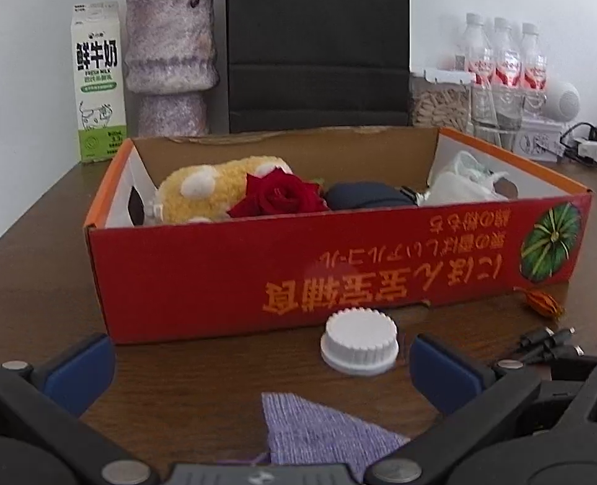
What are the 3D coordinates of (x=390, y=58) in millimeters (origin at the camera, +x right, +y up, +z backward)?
(132, 254, -602)

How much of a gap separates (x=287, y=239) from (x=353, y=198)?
6.39 inches

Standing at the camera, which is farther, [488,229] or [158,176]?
[158,176]

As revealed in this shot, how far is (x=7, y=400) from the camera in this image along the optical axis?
7.3cm

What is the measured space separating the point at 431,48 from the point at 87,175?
0.580 m

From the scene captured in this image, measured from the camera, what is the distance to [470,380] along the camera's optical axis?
0.104m

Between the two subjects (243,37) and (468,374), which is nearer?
(468,374)

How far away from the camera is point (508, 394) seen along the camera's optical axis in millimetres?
84

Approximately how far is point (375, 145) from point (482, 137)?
26.5cm

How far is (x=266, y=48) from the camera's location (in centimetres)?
58.2

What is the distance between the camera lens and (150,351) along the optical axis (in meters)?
0.238

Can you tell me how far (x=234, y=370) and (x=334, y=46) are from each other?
501mm

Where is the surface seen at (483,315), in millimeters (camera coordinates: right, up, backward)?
(117, -46, -275)

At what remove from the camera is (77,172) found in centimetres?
57.2

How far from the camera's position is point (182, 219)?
0.293 metres

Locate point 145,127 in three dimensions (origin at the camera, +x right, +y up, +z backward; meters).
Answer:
(-0.214, 0.162, -0.616)

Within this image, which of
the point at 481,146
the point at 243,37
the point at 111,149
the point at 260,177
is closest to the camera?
the point at 260,177

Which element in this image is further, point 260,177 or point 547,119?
point 547,119

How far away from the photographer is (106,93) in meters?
0.588

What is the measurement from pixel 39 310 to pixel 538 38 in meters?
0.853

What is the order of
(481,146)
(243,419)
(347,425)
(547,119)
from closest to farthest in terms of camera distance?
(347,425)
(243,419)
(481,146)
(547,119)

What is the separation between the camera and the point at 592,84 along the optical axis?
30.64 inches

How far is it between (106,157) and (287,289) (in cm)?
48.7
